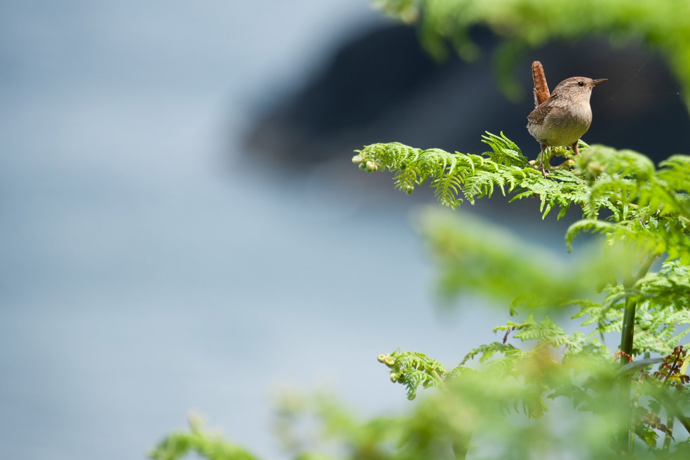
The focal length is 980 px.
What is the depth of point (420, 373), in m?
0.542
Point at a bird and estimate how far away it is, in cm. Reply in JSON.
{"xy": [560, 112], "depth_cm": 76.1}
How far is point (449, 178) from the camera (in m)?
0.596
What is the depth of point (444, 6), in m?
0.422
